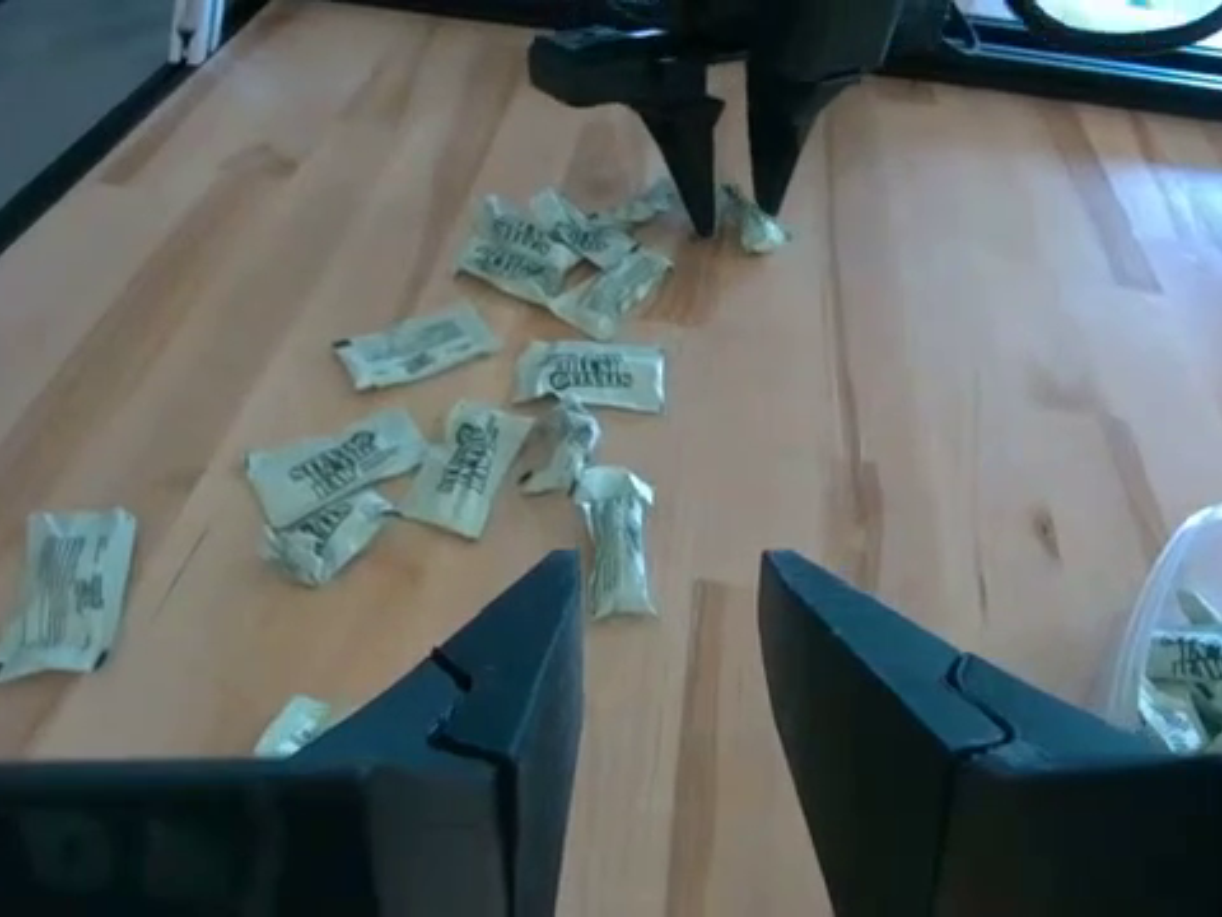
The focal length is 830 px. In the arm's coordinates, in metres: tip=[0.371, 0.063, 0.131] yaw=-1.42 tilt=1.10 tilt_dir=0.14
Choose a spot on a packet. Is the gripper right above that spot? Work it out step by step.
Packet: at (64, 622)
Spot straight below the gripper: (639, 896)
Error right in the image: about -0.172 m
Error up in the image: about 0.070 m
Image right, in the arm's axes = (cos(yaw), sin(yaw)) = (cos(-1.42), sin(-1.42)) = (0.150, -0.989)
Image up, in the arm's axes = (-sin(yaw), cos(yaw)) = (0.989, 0.150)
Move = error right * image right + error up * image up = -0.172 * (0.150, -0.989) + 0.070 * (0.989, 0.150) = (0.043, 0.181) m
Target = tip + move = (0.371, 0.063) + (0.043, 0.181) = (0.414, 0.244) m
Length of the move = sqrt(0.043^2 + 0.181^2) = 0.186 m
Lined up (within 0.02 m)? 0.186 >= 0.02, so no
